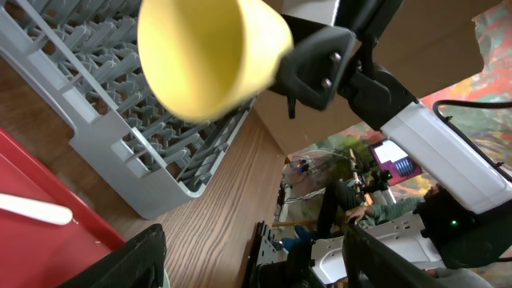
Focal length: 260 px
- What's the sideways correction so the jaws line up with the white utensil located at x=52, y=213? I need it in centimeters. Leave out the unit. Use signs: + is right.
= -23.4
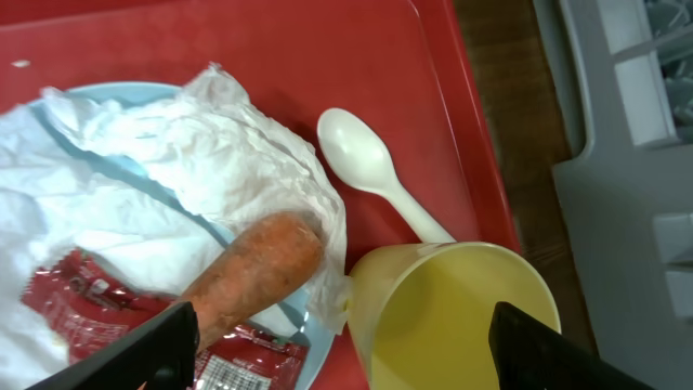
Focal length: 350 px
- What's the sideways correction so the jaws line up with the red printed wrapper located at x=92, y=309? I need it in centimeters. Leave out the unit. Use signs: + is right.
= -11.3
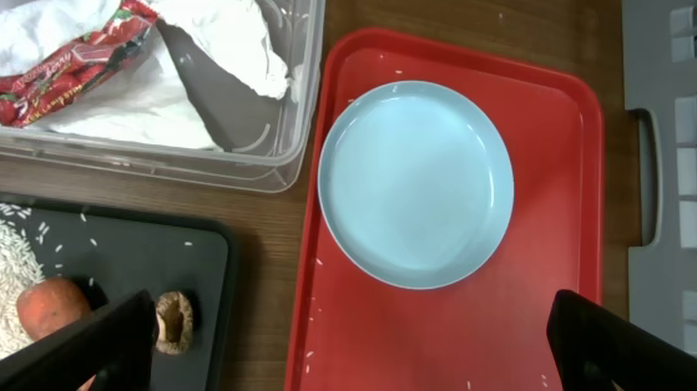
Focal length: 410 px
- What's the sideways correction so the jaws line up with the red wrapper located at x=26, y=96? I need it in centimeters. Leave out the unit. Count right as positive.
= -22.7
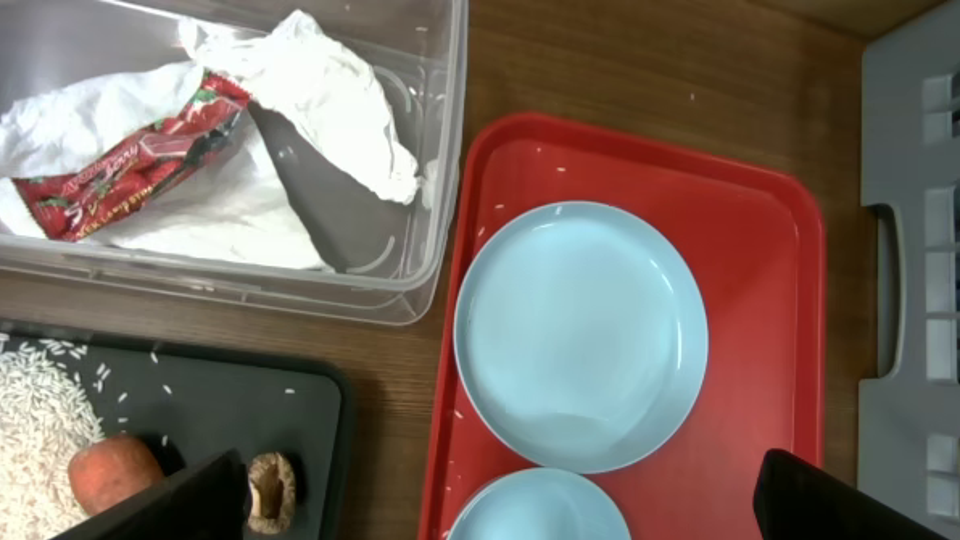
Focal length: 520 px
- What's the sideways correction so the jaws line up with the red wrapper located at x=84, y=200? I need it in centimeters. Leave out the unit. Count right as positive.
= -22.6
